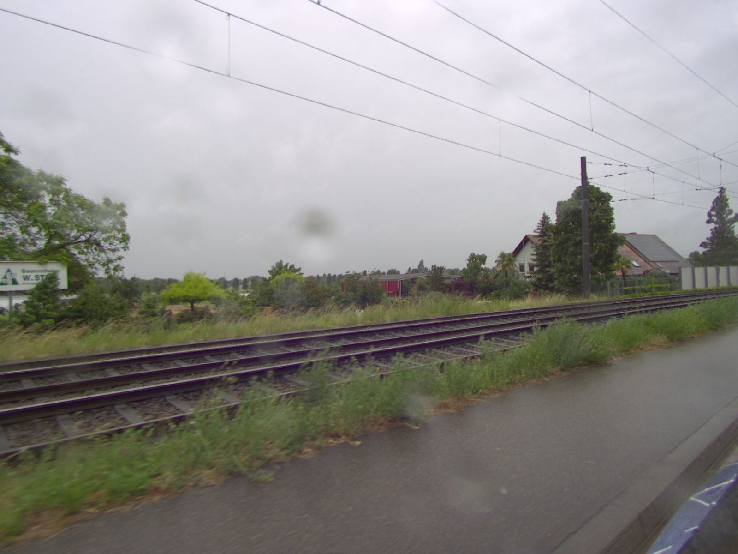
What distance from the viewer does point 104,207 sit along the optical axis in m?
21.8

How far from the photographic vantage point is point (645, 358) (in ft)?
25.6

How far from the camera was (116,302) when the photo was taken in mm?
19877

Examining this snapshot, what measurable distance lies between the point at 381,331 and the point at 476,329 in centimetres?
302

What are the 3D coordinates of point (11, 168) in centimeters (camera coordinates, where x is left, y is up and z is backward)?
(1701, 497, -2059)

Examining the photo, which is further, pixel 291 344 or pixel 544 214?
pixel 544 214

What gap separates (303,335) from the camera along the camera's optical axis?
12.9 metres

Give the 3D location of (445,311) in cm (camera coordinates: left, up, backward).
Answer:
(-308, -137, -1891)

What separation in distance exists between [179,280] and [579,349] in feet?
65.9

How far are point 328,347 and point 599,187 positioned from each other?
96.5 feet

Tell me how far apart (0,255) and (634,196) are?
3291 centimetres

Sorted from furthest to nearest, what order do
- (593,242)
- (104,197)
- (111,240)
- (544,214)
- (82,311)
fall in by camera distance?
1. (544,214)
2. (593,242)
3. (111,240)
4. (104,197)
5. (82,311)

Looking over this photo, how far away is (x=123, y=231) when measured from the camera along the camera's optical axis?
76.1ft

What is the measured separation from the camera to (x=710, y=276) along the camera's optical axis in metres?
39.1

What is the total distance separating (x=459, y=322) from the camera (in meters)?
16.2

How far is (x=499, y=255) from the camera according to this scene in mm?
48026

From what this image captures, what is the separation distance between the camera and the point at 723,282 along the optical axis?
133 ft

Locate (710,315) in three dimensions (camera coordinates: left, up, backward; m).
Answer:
(-7.91, -0.86, -11.25)

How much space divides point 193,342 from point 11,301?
1153 cm

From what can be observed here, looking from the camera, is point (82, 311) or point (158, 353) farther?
point (82, 311)

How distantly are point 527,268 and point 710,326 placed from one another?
1511 inches

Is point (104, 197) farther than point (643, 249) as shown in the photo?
No

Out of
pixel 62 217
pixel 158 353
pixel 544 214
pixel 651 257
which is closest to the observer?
pixel 158 353
